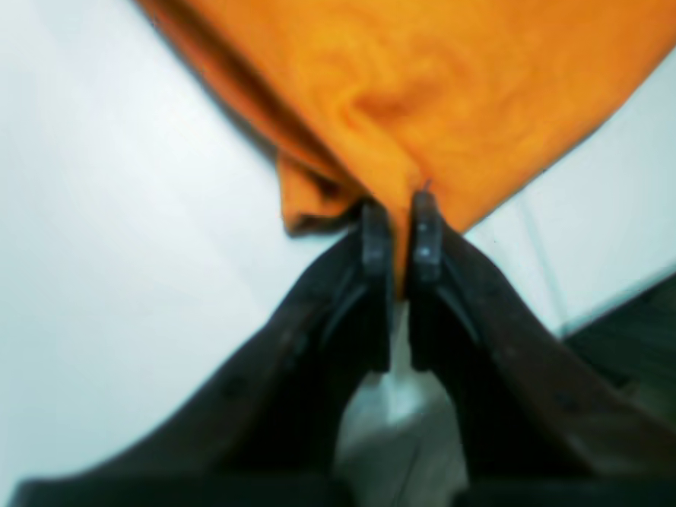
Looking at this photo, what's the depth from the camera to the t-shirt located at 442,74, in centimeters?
About 12.6 cm.

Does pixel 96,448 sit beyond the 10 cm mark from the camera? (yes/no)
yes

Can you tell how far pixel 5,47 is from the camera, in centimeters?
Around 11.4 cm.

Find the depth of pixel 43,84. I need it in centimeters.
About 11.5 cm from the camera.

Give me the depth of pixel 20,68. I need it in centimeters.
Around 11.5 cm.

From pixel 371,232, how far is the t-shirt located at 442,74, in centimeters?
6.5 cm or so.

